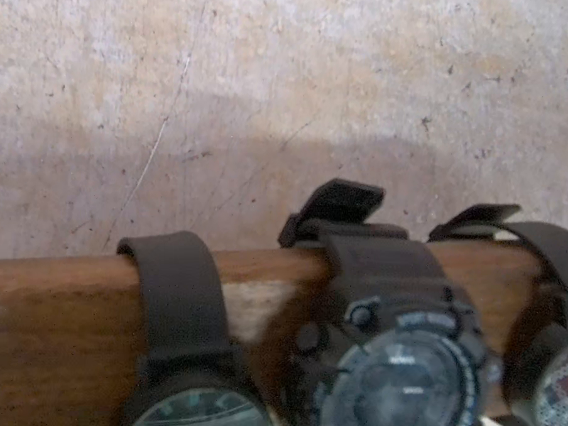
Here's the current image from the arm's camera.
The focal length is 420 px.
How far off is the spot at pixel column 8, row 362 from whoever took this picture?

About 83 millimetres.

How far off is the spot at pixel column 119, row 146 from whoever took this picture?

About 184 millimetres.

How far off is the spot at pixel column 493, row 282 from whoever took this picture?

About 143 millimetres.

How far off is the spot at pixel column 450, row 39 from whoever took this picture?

About 272 millimetres.

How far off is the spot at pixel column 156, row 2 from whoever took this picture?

About 200 millimetres.

